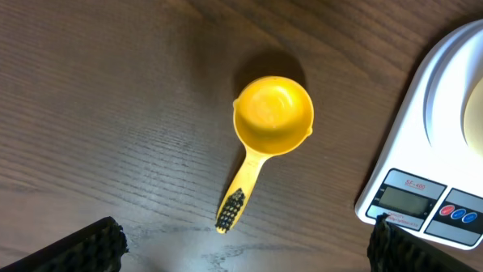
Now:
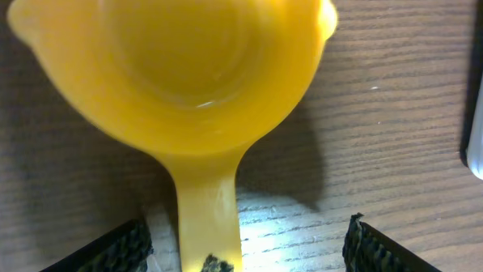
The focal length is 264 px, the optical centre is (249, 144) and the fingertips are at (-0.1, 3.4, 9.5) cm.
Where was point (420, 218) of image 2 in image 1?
[326, 223]
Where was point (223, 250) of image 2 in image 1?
[246, 188]
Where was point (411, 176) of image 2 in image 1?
[328, 202]
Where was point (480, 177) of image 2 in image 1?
[358, 216]
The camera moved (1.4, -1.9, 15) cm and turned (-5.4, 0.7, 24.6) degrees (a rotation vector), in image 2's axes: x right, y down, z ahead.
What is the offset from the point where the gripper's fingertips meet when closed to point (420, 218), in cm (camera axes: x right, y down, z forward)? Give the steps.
Match in image 1: (326, 223)
Lens distortion: small
Without the rotation = (326, 223) rotated by (5.4, -0.7, -24.6) degrees = (341, 160)
Parallax in x = 341 − 420 = -79 px
Pixels from centre = 341 − 249 = 92 px
Depth = (focal length × move right − pixels from centre × move ahead) / parallax = (264 × 1.4 − 92 × 15) / (-79) = (369.6 − 1380) / (-79) = -1010.4 / (-79) = 12.8 cm
Right of the camera = (x − centre x) × depth / focal length = (420 − 249) × 12.8 / 264 = 8.3 cm
Down from the camera = (y − centre y) × depth / focal length = (218 − 144) × 12.8 / 264 = 3.6 cm
From the fingertips = (right, down, depth) − fingertips = (8.3, 3.6, 12.8) − (-0.1, 3.4, 9.5) = (8.4, 0.2, 3.3) cm
Is that point where the fingertips would close? no
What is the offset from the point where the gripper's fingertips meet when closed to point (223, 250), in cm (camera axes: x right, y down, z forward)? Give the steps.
Match in image 1: (246, 188)
Lens distortion: small
Without the rotation = (246, 188) rotated by (5.4, -0.7, -24.6) degrees = (256, 161)
Parallax in y = 161 − 250 = -89 px
Pixels from centre = 161 − 144 = 17 px
Depth = (focal length × move down − pixels from centre × move ahead) / parallax = (264 × (-1.9) − 17 × 15) / (-89) = (-501.6 − 255) / (-89) = -756.6 / (-89) = 8.5 cm
Right of the camera = (x − centre x) × depth / focal length = (223 − 249) × 8.5 / 264 = -0.8 cm
Down from the camera = (y − centre y) × depth / focal length = (250 − 144) × 8.5 / 264 = 3.4 cm
From the fingertips = (right, down, depth) − fingertips = (-0.8, 3.4, 8.5) − (-0.1, 3.4, 9.5) = (-0.7, 0.0, -1.0) cm
Is that point where the fingertips would close? yes
